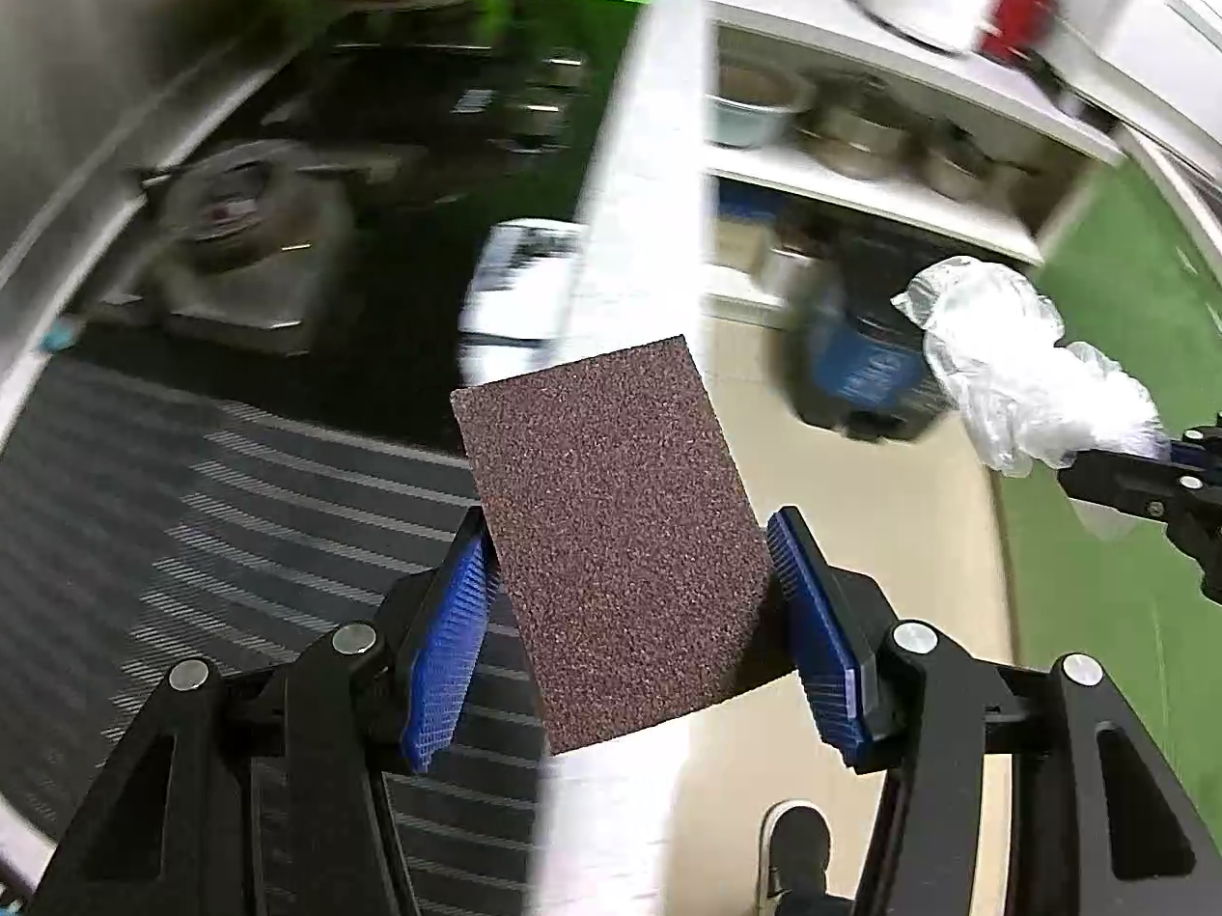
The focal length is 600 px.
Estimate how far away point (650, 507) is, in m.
0.11
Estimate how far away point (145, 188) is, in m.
0.34
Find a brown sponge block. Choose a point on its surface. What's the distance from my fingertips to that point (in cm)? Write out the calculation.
Where the fingertips would meet: at (632, 532), depth ≈ 13.1 cm
Brown sponge block: at (635, 566), depth ≈ 10.1 cm
Forward = object depth - fingertip depth = 10.1 - 13.1 = -3.0 cm
Right of the fingertips ≈ 0.1 cm
Down from the fingertips ≈ -0.2 cm
Total distance = sqrt(forward^2 + right^2 + down^2) = sqrt((-3.0)^2 + 0.1^2 + (-0.2)^2) = 3.0 cm
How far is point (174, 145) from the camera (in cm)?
43.2
